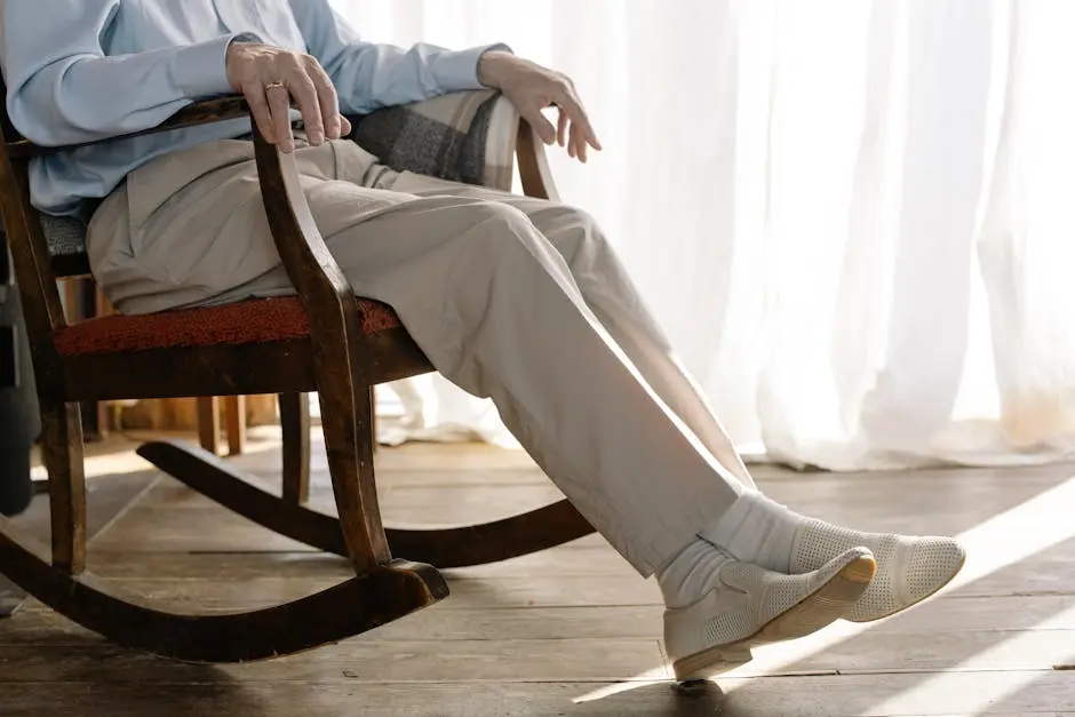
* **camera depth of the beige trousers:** 2.55 metres
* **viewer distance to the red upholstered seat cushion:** 2.66 metres
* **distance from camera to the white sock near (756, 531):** 2.42 metres
